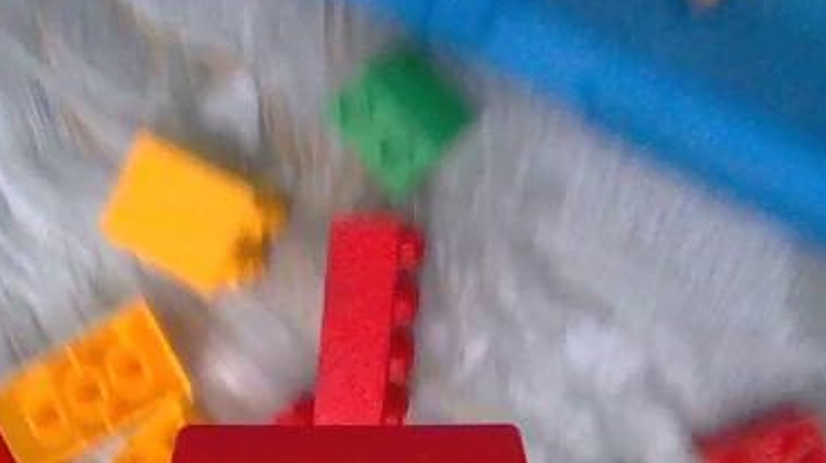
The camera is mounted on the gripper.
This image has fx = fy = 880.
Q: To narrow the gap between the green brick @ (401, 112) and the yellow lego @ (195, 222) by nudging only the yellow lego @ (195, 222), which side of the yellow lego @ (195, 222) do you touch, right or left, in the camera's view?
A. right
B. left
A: B. left
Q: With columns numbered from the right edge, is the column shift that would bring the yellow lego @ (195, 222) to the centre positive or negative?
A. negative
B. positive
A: A. negative
